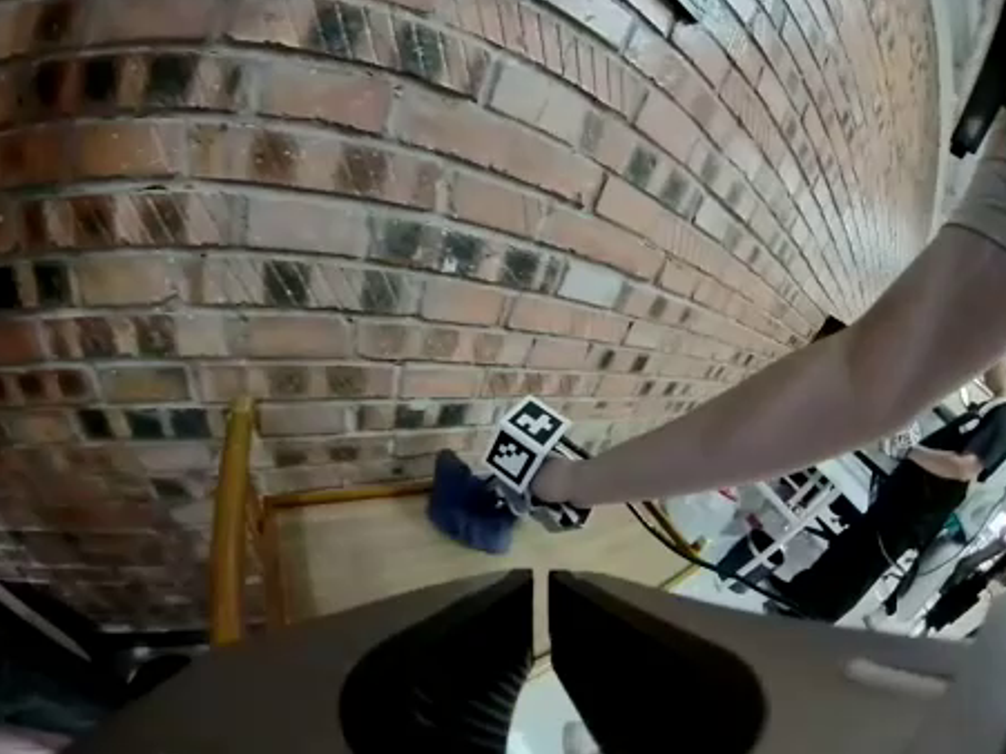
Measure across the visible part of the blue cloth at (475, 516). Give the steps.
True size ≈ 14.2 cm
Edge pixels: (432, 479), (508, 545)
Apparent size = √((508 - 432)² + (545 - 479)²) = 101 px
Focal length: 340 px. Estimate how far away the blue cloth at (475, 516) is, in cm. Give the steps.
Depth = focal length · true size / apparent size = 340 · 14.2 / 101 = 47.8 cm
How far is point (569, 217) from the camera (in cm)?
38.3
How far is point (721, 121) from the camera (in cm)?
36.1
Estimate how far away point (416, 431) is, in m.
0.50
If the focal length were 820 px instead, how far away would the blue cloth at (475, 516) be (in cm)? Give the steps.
Depth = focal length · true size / apparent size = 820 · 14.2 / 101 = 115.3 cm
